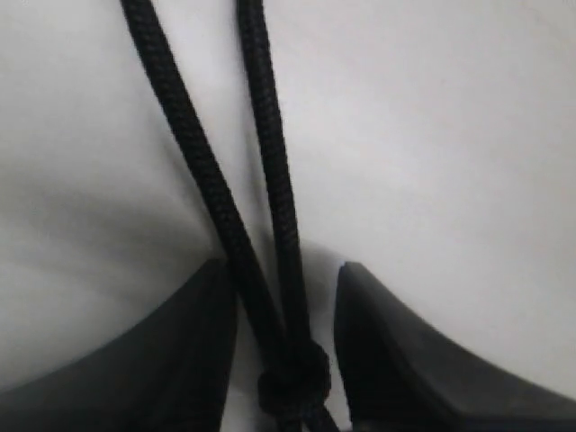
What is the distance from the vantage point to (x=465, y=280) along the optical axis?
13.4cm

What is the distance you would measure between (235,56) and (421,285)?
8.4 cm

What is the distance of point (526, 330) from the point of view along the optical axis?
142 mm

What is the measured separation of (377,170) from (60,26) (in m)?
0.09

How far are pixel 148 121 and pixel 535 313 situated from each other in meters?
0.13

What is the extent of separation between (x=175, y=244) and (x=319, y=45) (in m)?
0.06

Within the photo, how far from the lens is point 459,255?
0.13m

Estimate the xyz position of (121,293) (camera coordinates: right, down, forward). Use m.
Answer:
(-0.042, 0.025, 0.113)

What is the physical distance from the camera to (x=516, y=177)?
13.3cm

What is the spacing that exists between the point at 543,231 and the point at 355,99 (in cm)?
7.3

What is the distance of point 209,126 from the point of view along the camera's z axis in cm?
11.4

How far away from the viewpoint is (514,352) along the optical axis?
5.59 inches

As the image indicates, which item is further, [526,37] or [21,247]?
[526,37]

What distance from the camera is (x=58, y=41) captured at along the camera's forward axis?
102mm

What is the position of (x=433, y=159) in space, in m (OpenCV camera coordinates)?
(0.042, -0.010, 0.127)

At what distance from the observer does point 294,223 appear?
11.4 cm

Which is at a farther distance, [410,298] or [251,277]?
[410,298]

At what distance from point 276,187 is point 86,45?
5.5 cm

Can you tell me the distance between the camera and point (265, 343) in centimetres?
11.4

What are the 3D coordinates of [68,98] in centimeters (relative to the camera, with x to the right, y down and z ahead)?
(-5.1, -2.3, 10.4)

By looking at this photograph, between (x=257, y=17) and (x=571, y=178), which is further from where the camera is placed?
(x=571, y=178)
